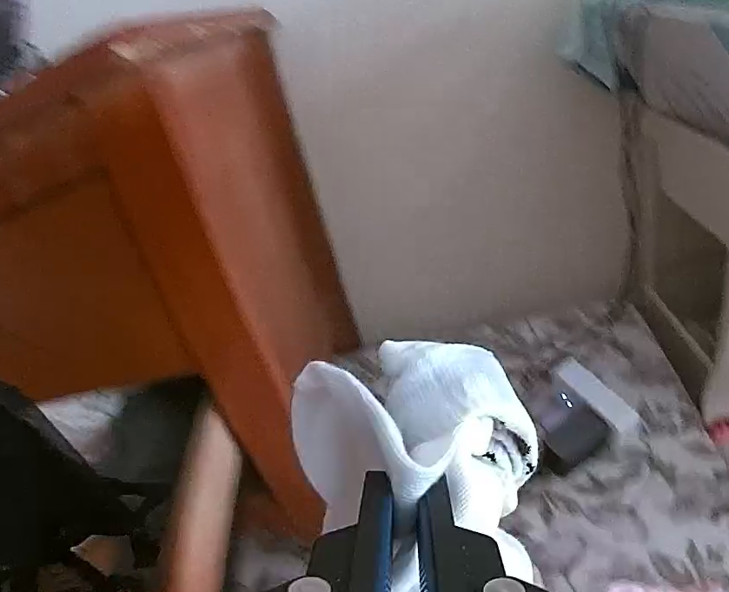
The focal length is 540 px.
Am I right that the spot at pixel (108, 89) is closer to the camera than the spot at pixel (367, 573), or not?
=> No.
Depth to the spot at pixel (432, 124), please. Use inches. Just the number.
=> 24.7
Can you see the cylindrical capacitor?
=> No.
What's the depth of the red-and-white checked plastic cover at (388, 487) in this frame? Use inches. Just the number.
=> No red-and-white checked plastic cover in this image.
